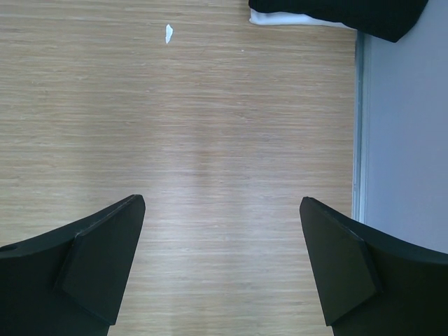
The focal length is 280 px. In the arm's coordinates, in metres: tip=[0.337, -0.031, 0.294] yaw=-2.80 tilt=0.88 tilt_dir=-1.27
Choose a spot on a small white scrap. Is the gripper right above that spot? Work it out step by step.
Small white scrap: at (170, 31)
Going straight down, the gripper lands at: (212, 180)
Offset right in the image ≈ -0.068 m
Offset up in the image ≈ 0.230 m
Image right, in the arm's axes = (cos(yaw), sin(yaw)) = (cos(-2.80), sin(-2.80)) = (-0.942, -0.335)
Image up, in the arm's axes = (-sin(yaw), cos(yaw)) = (0.335, -0.942)
Move = offset right × image right + offset up × image up = -0.068 × (-0.942, -0.335) + 0.230 × (0.335, -0.942) = (0.141, -0.194) m
Target = tip + move = (0.337, -0.031) + (0.141, -0.194) = (0.478, -0.225) m
Distance to move = √(0.141² + (-0.194)²) = 0.240 m
Lined up (within 0.02 m)? 0.240 ≥ 0.02, so no
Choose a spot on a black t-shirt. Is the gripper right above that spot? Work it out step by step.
Black t-shirt: at (388, 20)
Going straight down, the gripper lands at: (212, 180)
Offset right in the image ≈ 0.242 m
Offset up in the image ≈ 0.228 m
Image right, in the arm's axes = (cos(yaw), sin(yaw)) = (cos(-2.80), sin(-2.80)) = (-0.942, -0.335)
Image up, in the arm's axes = (-sin(yaw), cos(yaw)) = (0.335, -0.942)
Move = offset right × image right + offset up × image up = 0.242 × (-0.942, -0.335) + 0.228 × (0.335, -0.942) = (-0.152, -0.296) m
Target = tip + move = (0.337, -0.031) + (-0.152, -0.296) = (0.185, -0.327) m
Distance to move = √((-0.152)² + (-0.296)²) = 0.333 m
Lined up (within 0.02 m)? 0.333 ≥ 0.02, so no
